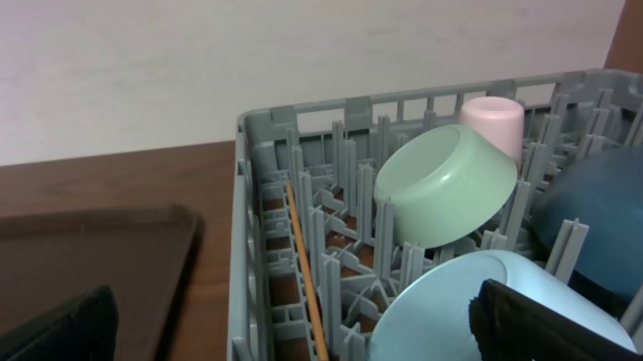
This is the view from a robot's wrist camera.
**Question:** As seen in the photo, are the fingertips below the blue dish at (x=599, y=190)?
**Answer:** Yes.

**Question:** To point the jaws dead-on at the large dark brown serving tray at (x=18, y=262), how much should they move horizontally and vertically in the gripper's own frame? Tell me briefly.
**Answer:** Move 30.6 cm to the left and 18.1 cm down.

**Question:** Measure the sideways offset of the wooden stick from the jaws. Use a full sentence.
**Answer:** Taken left-right from the claw, the wooden stick is located 2.3 cm to the right.

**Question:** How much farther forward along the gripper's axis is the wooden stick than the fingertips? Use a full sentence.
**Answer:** The approach depth from the fingertips to the wooden stick is about 10.7 cm.

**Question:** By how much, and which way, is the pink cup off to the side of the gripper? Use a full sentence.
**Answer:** I need to move sideways to line up with the pink cup, and the move is 19.6 cm to the right.

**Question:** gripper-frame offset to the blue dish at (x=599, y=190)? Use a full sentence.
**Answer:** It's 21.3 cm to the right, 3.7 cm down and 15.3 cm forward in the gripper's frame.

